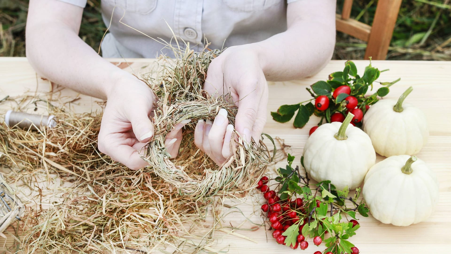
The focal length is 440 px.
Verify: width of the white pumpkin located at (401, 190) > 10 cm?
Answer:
no
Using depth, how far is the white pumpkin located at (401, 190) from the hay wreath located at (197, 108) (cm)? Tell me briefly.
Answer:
About 25.2 cm.
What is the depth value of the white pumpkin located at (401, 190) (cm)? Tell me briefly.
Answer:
50.5 cm.
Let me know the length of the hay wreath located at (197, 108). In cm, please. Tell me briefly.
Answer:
Approximately 18.0 cm.
